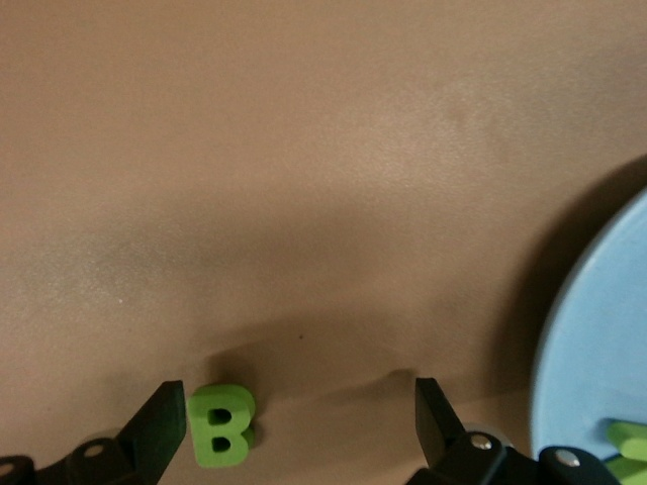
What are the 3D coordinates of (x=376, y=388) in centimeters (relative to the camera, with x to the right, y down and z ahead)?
(2.1, 5.9, 15.8)

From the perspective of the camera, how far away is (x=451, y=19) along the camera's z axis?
0.14 meters

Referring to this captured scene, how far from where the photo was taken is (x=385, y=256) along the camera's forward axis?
0.498ft

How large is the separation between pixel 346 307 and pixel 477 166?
7.4cm

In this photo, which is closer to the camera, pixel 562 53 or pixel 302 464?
pixel 562 53

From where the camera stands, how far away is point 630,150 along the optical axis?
14.3 centimetres

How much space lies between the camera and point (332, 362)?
6.21 inches

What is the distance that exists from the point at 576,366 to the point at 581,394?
12 mm

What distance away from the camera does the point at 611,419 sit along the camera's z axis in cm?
15.1

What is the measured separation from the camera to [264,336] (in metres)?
0.16

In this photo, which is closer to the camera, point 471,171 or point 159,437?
point 159,437

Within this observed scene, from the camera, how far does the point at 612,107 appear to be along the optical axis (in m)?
0.14

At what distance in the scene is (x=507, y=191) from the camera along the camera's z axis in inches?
5.78

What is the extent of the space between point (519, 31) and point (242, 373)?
0.17 metres

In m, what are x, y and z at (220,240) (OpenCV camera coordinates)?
(-0.041, -0.001, 0.154)

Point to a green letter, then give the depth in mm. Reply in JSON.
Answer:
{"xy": [629, 442], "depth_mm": 146}

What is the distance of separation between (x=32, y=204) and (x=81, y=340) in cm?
5.8
